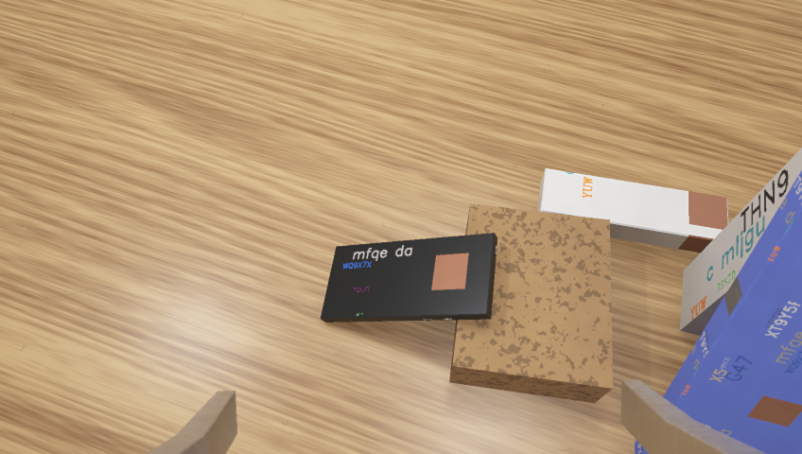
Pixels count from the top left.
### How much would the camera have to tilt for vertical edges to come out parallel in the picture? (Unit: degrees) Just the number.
62

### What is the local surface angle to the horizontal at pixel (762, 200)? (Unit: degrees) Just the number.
90

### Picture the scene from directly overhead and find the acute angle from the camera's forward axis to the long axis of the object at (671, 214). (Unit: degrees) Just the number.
76

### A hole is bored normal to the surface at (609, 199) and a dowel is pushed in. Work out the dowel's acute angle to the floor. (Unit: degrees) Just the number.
90

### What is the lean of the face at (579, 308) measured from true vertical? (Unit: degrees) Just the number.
90

